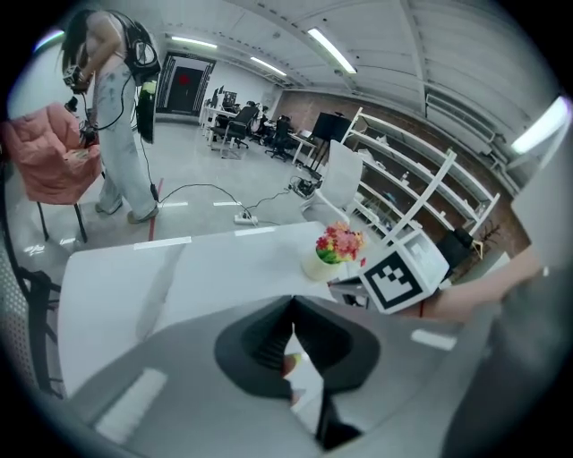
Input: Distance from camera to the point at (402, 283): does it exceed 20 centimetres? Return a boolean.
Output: False
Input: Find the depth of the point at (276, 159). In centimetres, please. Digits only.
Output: 329.3
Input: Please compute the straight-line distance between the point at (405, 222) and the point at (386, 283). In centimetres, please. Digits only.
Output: 255.8
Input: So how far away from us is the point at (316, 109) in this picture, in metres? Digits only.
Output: 3.465
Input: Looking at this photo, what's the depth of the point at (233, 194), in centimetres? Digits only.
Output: 137.0
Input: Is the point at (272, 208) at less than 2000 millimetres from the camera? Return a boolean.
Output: True
